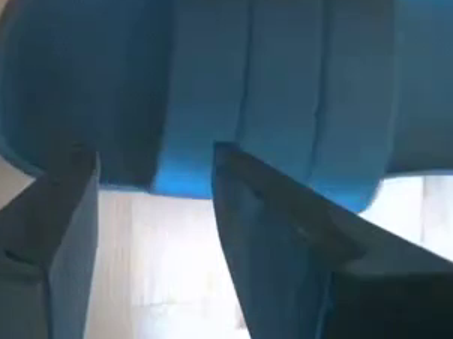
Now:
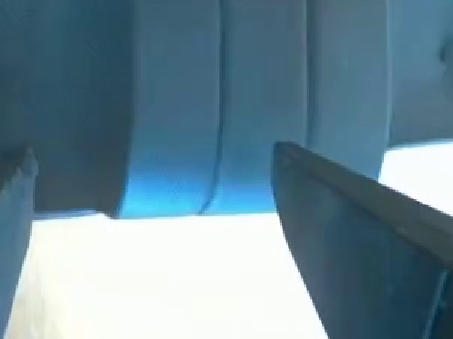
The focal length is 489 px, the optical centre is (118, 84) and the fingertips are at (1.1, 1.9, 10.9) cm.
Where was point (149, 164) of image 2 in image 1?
[178, 156]
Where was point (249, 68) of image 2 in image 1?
[266, 81]
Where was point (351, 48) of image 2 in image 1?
[358, 72]
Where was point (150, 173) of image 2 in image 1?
[179, 163]
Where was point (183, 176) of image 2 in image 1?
[204, 167]
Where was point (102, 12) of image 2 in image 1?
[153, 27]
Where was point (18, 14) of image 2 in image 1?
[90, 24]
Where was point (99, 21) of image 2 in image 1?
[150, 34]
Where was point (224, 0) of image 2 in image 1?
[251, 29]
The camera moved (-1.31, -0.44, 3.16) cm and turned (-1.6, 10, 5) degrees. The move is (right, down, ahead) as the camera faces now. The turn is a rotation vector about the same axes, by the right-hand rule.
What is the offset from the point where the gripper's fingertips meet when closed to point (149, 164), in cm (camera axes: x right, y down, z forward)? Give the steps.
Match in image 1: (178, 156)
Lens distortion: small
With the camera's turn undone = (178, 156) rotated by (1.6, -10, -5) degrees = (98, 140)
Parallax in x = 98 - 149 = -51 px
Pixels from centre = 98 - 118 = -20 px
Depth = (focal length * move right - pixels from centre * move ahead) / parallax = (489 * (-1.31) - (-20) * 3.16) / (-51) = (-640.59 - (-63.2)) / (-51) = -577.39 / (-51) = 11.3 cm
Right of the camera = (x - centre x) * depth / focal length = (149 - 118) * 11.3 / 489 = 0.7 cm
Down from the camera = (y - centre y) * depth / focal length = (164 - 84) * 11.3 / 489 = 1.8 cm
Offset = (right, down, depth) - fingertips = (0.7, 1.8, 11.3) - (1.1, 1.9, 10.9) = (-0.4, -0.1, 0.4) cm
Would the fingertips close on that exact spot? yes
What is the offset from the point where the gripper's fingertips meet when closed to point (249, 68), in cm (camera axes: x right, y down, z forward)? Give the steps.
Match in image 1: (266, 81)
Lens distortion: small
With the camera's turn undone = (266, 81) rotated by (1.6, -10, -5) degrees = (175, 59)
Parallax in x = 175 - 249 = -74 px
Pixels from centre = 175 - 118 = 57 px
Depth = (focal length * move right - pixels from centre * move ahead) / parallax = (489 * (-1.31) - 57 * 3.16) / (-74) = (-640.59 - 180.12) / (-74) = -820.71 / (-74) = 11.1 cm
Right of the camera = (x - centre x) * depth / focal length = (249 - 118) * 11.1 / 489 = 3.0 cm
Down from the camera = (y - centre y) * depth / focal length = (68 - 84) * 11.1 / 489 = -0.4 cm
Offset = (right, down, depth) - fingertips = (3.0, -0.4, 11.1) - (1.1, 1.9, 10.9) = (1.9, -2.3, 0.2) cm
Would the fingertips close on that exact spot? no
